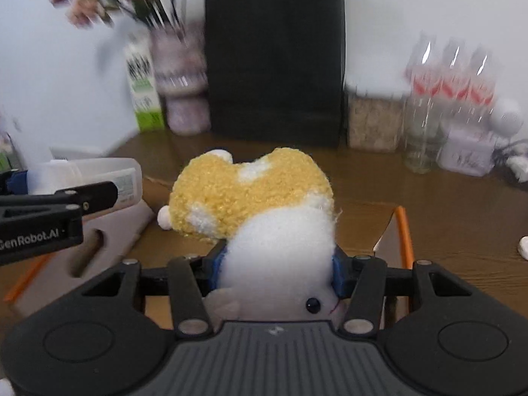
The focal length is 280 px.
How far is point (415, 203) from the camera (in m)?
0.369
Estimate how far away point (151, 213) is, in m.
0.348
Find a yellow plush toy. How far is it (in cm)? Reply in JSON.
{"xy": [216, 194], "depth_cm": 14.3}
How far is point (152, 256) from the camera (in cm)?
30.1
